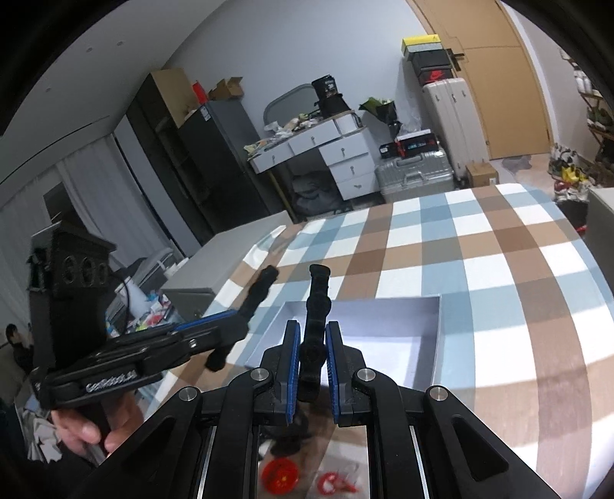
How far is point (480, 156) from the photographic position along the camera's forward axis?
3.723 ft

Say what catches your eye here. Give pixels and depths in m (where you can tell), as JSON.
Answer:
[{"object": "box", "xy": [384, 334], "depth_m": 0.247}, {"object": "small red charm", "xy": [334, 484]}]

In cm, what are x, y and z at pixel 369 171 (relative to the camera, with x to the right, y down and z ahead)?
(40.5, -68.2, 157.2)

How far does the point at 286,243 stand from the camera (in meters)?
0.602

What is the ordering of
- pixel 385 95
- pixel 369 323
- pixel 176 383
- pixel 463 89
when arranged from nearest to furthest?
1. pixel 369 323
2. pixel 176 383
3. pixel 463 89
4. pixel 385 95

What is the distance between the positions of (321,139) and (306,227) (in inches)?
46.62

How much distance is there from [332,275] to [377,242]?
0.108 m

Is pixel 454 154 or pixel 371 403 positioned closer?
pixel 371 403

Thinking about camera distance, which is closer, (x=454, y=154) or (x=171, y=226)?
(x=454, y=154)

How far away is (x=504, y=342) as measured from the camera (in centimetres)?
16.8

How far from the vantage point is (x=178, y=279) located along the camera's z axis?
2.295ft

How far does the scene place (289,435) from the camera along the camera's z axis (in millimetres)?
168

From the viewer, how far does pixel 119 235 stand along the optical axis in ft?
7.831

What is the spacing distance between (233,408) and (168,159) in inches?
114.65

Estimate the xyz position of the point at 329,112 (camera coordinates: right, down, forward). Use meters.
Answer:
(0.115, -1.104, 1.436)

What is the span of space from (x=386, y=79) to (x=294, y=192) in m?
1.315

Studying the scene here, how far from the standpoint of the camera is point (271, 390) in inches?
2.94

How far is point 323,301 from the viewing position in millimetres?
136
